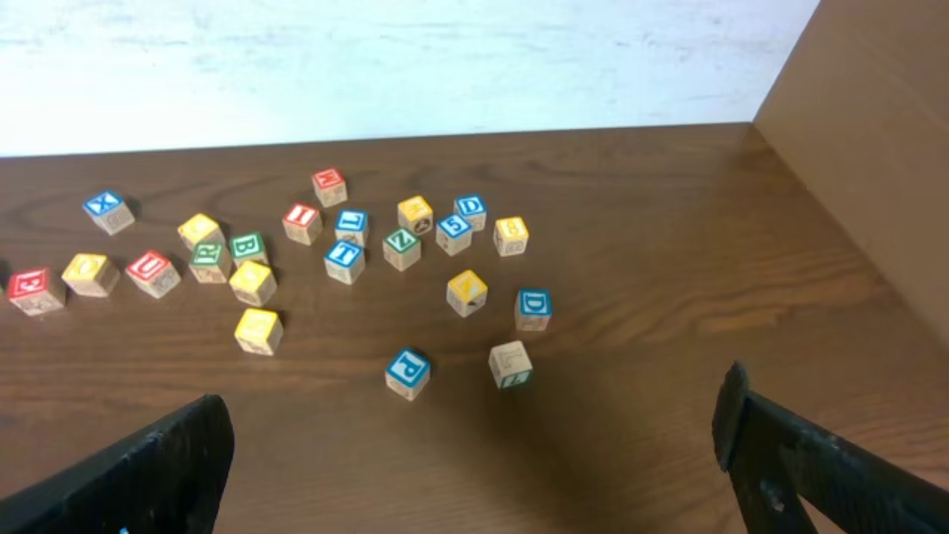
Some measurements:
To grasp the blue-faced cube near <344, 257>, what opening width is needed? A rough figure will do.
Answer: 41 millimetres
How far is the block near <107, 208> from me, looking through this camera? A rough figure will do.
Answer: 506 millimetres
